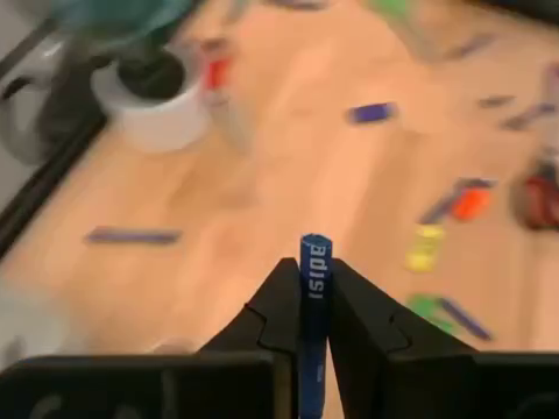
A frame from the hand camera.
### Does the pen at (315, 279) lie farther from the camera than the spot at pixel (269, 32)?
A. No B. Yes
A. No

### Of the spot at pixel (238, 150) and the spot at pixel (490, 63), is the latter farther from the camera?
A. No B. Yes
B. Yes

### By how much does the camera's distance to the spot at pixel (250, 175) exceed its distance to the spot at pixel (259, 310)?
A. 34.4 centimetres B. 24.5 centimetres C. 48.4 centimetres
A. 34.4 centimetres

